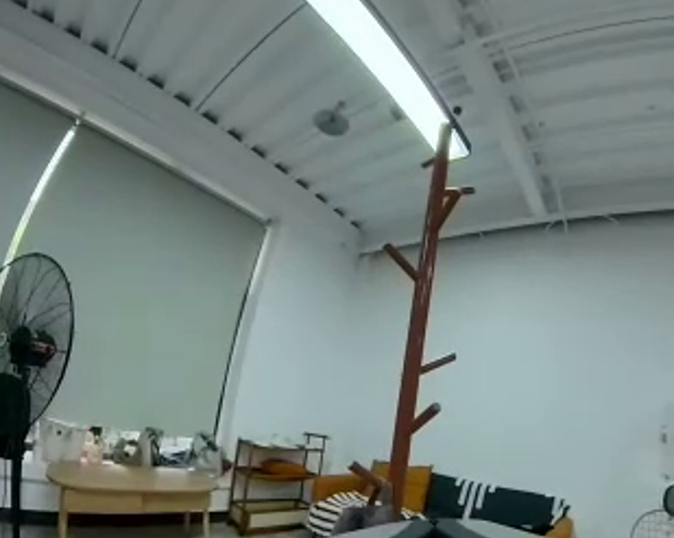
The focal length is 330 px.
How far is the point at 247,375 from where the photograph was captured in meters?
2.521

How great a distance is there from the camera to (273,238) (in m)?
2.986

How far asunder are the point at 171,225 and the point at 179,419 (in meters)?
1.427

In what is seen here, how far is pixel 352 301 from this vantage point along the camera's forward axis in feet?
11.201

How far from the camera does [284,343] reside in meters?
2.801

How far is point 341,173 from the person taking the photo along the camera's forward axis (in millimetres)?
2818

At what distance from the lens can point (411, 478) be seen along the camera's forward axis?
6.525ft

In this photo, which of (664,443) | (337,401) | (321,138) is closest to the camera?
(664,443)

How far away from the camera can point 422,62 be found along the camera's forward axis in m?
1.740

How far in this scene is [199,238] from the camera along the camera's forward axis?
106.43 inches

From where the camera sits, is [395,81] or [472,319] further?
[472,319]

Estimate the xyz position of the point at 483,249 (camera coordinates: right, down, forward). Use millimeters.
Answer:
(1194, -207, 2619)

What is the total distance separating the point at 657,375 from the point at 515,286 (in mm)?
1196

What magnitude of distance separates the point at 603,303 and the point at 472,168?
53.13 inches

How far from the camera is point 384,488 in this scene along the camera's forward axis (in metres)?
0.447

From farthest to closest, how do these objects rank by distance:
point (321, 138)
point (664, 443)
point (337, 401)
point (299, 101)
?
point (337, 401)
point (321, 138)
point (299, 101)
point (664, 443)

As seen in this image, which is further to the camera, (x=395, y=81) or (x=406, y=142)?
(x=406, y=142)

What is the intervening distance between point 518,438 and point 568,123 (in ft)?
6.765

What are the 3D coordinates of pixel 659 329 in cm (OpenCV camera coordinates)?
(193.8, 25.2, 138.3)

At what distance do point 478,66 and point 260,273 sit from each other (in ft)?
7.056

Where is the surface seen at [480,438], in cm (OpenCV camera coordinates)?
(95.6, 114.9, 188.9)

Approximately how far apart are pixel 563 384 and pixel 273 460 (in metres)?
2.242

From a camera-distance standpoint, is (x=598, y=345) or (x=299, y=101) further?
(x=299, y=101)
